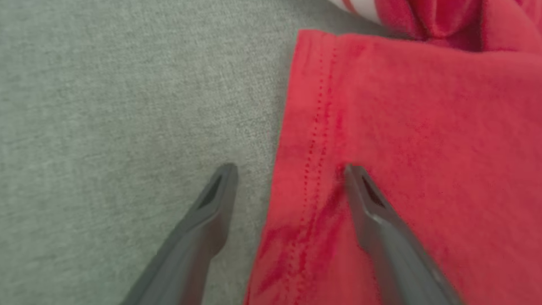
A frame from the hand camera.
Question: Need depth of point (313, 138) from the camera. Give it in m.
Answer: 0.098

Question: What is the Euclidean distance between point (78, 234) and point (181, 296)? Give it in m.
Answer: 0.045

Question: Say whether point (368, 113) is located less than 0.07 m from the camera that shot this. (Y/N)
Answer: N

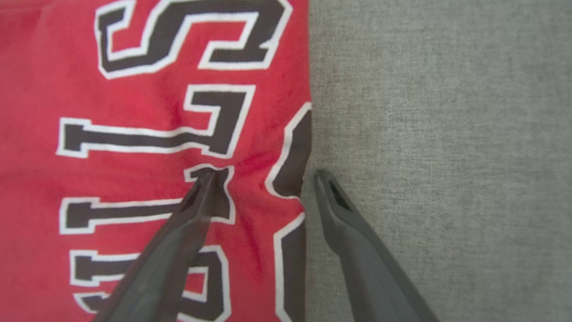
Question: Need depth of point (332, 224) from the camera. Give it in m.
Answer: 0.085

Question: What is the Euclidean distance between point (384, 51) and point (313, 275)? Give it in m.
Answer: 0.094

Question: Say whether point (384, 51) is located less than 0.065 m from the camera that shot this. (Y/N)
Answer: N

